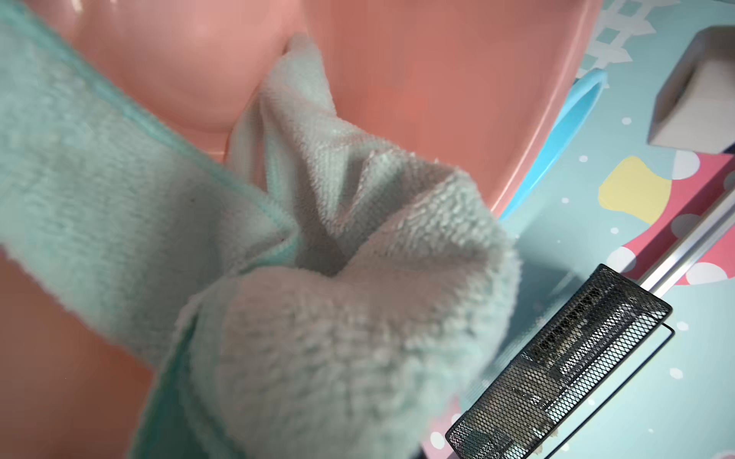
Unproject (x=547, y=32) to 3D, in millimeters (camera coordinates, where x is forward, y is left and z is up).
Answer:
(99, -72, 69)

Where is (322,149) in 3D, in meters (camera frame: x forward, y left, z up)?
(0.088, 0.013, 0.023)

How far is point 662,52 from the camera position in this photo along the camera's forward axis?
54.9 cm

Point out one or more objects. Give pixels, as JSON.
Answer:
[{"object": "cloth", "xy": [319, 318]}, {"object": "inner wall", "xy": [417, 99]}]

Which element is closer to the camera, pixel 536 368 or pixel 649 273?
pixel 536 368

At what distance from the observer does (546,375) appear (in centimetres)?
40.1

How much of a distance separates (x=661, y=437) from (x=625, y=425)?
0.156 feet

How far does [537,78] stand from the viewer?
105 millimetres

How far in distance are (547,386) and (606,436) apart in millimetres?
245

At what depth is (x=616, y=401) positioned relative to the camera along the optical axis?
0.492m

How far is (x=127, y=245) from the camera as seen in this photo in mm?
70

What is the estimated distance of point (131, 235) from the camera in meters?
0.070

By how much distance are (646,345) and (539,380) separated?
9.71 inches

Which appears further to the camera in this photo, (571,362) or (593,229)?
(593,229)

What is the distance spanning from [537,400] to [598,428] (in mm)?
236

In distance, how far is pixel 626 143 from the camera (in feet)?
1.808

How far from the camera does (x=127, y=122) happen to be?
0.234 ft

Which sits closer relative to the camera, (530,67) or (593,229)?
(530,67)
